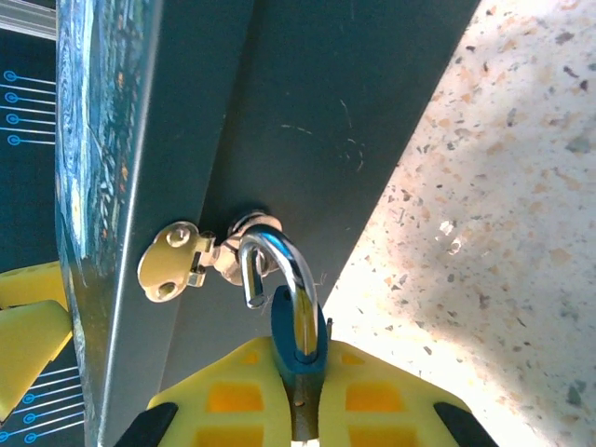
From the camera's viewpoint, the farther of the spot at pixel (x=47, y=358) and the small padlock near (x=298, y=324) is the spot at pixel (x=47, y=358).
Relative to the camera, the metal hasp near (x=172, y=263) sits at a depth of 7.7 cm.
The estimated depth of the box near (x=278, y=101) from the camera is 7.3 cm.
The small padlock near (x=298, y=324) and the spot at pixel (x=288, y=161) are 3.6 cm apart.
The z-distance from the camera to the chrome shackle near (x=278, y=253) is 7.1 cm.
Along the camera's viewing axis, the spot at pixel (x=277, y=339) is 7.4 cm out.
